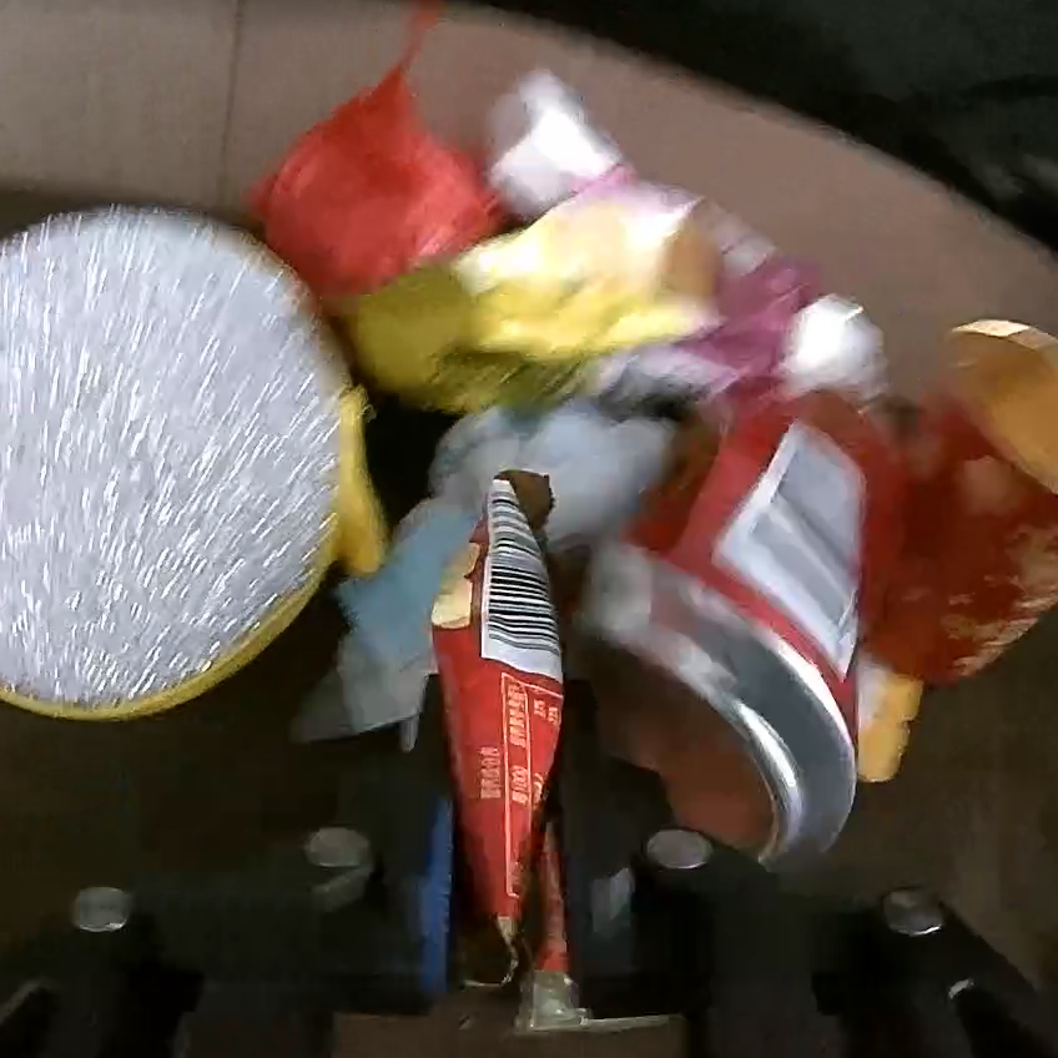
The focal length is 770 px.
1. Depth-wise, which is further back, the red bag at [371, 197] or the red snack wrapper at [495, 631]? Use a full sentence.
For the red bag at [371, 197] versus the red snack wrapper at [495, 631], the deeper object is the red bag.
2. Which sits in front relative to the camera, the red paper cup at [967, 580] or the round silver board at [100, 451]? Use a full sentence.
Of the two, the red paper cup at [967, 580] and the round silver board at [100, 451], the one nearest the camera is the round silver board.
